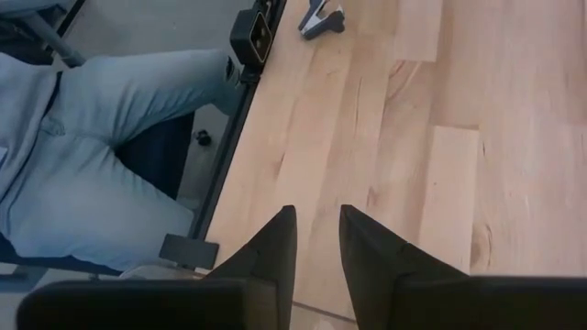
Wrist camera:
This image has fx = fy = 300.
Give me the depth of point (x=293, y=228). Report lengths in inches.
Looks like 3.6 inches.
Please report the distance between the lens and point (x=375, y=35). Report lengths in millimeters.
Roughly 356 millimeters.
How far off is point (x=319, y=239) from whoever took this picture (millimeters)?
The camera is 281 millimeters from point (x=319, y=239).
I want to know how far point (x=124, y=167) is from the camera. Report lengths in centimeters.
Roughly 66.8 centimeters.
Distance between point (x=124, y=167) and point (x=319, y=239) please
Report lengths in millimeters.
I get 562 millimeters.
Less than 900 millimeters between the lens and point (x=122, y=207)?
Yes.
